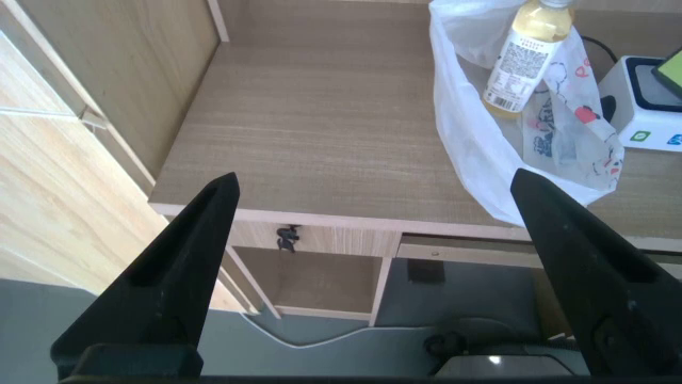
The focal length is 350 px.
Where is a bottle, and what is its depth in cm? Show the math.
Location: (544, 21)
Opposite edges: (504, 45), (549, 64)
Span in the image = √((549 − 504)² + (64 − 45)²) = 49 px
Real span ≈ 5.8 cm
Depth = focal length × real span ÷ span in the image = 350 × 5.8 ÷ 49 = 41.4 cm
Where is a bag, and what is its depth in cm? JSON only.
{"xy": [562, 137], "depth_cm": 46.5}
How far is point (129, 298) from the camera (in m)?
0.077
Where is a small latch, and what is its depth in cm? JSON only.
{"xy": [288, 235], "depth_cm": 46.2}
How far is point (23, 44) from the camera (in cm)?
28.9
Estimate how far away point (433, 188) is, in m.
0.440
